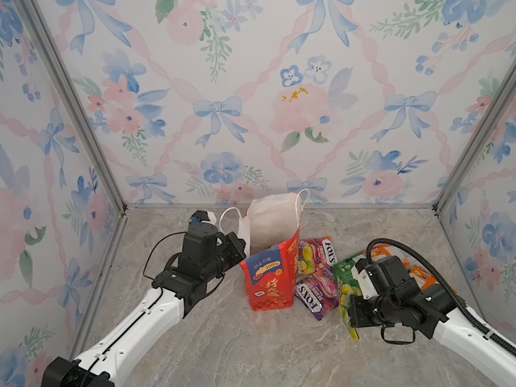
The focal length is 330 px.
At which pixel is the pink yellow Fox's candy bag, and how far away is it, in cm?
(316, 255), 106.3 cm
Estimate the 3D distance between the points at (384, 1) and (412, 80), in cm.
22.0
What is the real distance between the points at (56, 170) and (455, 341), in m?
0.99
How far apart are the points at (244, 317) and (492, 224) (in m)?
0.79
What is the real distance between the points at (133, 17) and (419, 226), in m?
1.07
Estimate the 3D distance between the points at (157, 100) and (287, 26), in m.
0.41
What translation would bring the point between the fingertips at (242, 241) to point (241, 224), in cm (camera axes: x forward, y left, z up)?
1.6, 0.3, 4.4
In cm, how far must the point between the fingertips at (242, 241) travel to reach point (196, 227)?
20.7
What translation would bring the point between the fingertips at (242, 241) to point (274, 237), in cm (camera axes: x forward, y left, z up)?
19.1, -8.5, 1.2
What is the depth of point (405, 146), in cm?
107.9
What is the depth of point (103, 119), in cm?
100.1
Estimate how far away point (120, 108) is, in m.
0.98
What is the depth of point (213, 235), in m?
0.62
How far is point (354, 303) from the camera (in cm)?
70.8
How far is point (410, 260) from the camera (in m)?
1.08
